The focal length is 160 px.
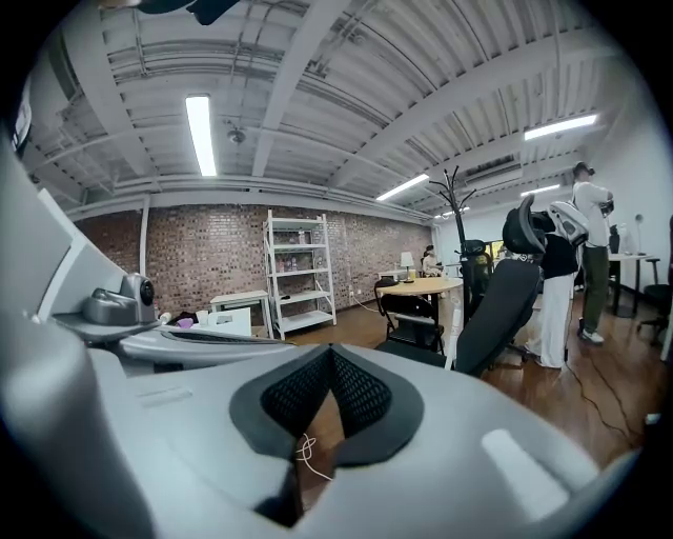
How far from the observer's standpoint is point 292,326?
7.828 ft

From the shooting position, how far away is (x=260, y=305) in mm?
2655

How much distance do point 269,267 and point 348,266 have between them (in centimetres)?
181.1

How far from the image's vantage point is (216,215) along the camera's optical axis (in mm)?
2344

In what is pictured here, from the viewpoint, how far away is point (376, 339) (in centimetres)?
204.4

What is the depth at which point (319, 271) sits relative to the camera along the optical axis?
266.3 centimetres

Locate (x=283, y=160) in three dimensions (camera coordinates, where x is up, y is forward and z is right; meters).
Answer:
(1.865, 2.438, -0.887)

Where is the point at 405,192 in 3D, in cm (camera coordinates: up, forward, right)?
(204.6, 394.7, 199.2)

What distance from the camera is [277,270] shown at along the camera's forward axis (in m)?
2.417

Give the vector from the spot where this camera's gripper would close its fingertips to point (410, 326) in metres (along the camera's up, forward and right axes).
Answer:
(-0.521, 1.244, 0.731)

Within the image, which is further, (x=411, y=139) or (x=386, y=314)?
(x=411, y=139)

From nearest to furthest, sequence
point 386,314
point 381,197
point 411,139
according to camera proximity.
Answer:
point 386,314
point 411,139
point 381,197

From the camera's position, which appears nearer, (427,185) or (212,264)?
(212,264)

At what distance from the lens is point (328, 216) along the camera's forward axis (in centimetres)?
357.0

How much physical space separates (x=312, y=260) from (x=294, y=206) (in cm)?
118.5

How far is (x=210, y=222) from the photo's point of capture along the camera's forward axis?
7.516ft

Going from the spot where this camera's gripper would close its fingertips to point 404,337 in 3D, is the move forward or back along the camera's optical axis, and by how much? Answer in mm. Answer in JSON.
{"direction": "forward", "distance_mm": 1074}

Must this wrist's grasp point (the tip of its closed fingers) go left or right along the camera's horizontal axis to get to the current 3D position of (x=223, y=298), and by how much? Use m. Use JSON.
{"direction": "left", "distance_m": 1.614}

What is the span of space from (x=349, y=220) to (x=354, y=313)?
2231 mm

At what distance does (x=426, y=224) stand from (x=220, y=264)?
6.415 meters

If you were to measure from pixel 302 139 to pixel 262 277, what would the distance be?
2.274 m

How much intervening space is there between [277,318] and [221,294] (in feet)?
3.431

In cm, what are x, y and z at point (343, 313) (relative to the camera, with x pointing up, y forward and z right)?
(-103.2, 336.3, 21.2)

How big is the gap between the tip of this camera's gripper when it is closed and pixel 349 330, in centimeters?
256.9

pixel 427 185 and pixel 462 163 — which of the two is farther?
pixel 427 185

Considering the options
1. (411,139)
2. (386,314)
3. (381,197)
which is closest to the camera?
(386,314)

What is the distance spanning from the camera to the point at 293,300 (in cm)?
239.7
